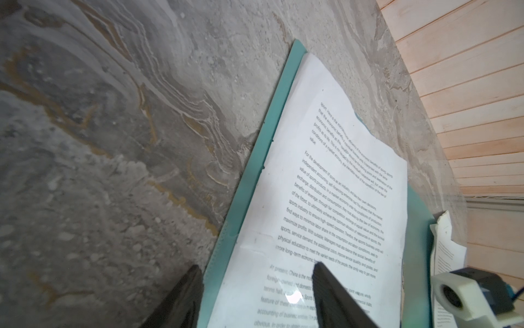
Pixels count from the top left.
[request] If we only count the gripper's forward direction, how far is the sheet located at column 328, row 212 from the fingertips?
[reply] Roughly 6.9 centimeters ahead of the tips.
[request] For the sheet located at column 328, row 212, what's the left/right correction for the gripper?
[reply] My estimate is 6.6 centimeters right.
